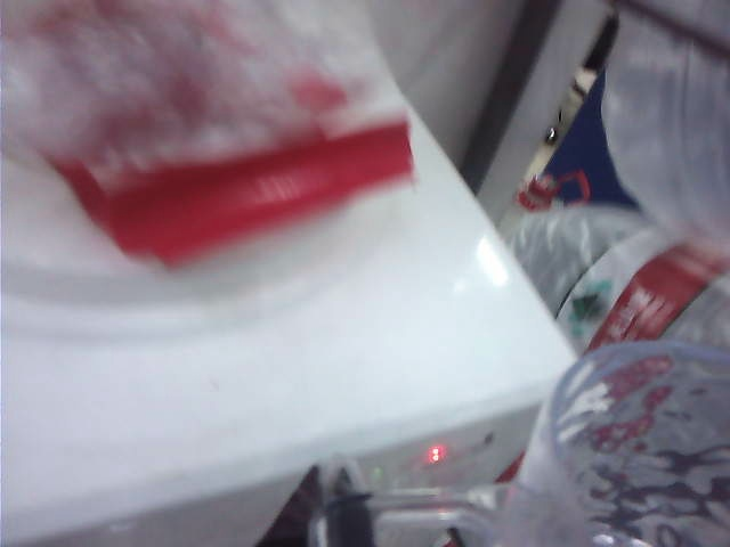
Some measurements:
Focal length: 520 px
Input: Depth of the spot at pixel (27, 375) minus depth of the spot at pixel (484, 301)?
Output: -61 mm
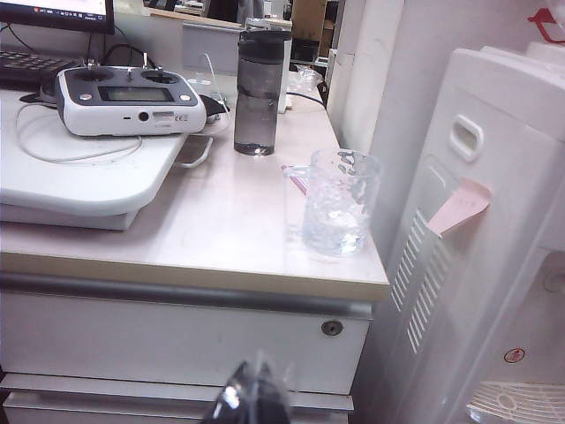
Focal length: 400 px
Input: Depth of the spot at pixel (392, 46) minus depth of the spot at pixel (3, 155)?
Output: 173 mm
